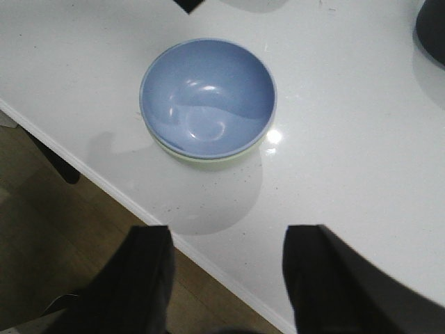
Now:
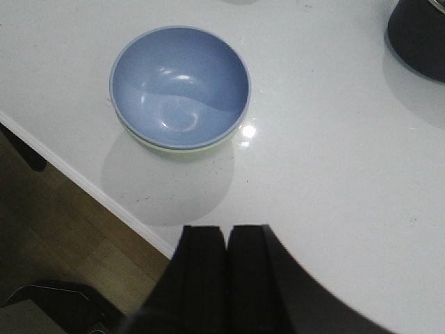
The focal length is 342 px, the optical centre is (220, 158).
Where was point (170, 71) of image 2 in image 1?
[197, 82]
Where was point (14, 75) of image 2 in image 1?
[50, 94]
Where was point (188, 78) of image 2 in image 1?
[214, 88]
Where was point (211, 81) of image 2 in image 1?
[237, 90]
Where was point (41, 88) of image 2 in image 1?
[75, 105]
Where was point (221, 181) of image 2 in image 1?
[250, 189]
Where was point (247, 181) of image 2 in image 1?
[276, 188]
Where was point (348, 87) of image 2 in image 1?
[377, 88]
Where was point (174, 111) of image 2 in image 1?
[201, 122]
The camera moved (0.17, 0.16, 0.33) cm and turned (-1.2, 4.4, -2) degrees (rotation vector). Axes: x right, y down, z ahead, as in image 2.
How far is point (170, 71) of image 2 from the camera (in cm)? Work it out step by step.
In image 1: (197, 82)
Lens distortion: small
With the camera's turn undone = (197, 82) rotated by (1.2, -4.4, 2) degrees = (173, 73)
Parallax in x = 173 - 170 = 3 px, too small to triangulate
Depth ~ 38.3 cm
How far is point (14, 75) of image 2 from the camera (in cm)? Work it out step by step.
In image 1: (50, 94)
Lens distortion: small
With the camera's turn undone = (50, 94) rotated by (1.2, -4.4, 2) degrees = (18, 77)
Parallax in x = 18 - 14 = 4 px, too small to triangulate
Depth ~ 41.1 cm
